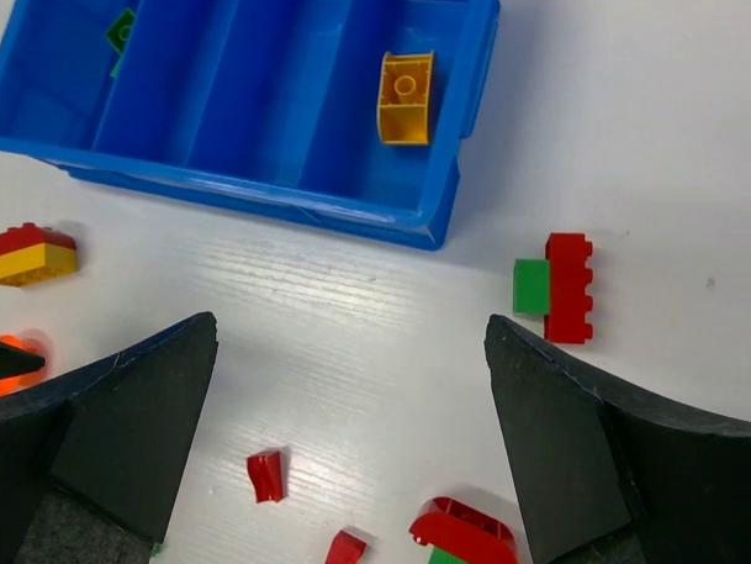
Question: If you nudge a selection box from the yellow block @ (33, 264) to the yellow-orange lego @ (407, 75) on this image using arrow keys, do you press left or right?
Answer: right

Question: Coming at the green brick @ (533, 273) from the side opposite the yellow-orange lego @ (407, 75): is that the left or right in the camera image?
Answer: right

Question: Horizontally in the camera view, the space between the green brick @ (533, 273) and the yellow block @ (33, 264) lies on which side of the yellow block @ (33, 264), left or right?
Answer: right

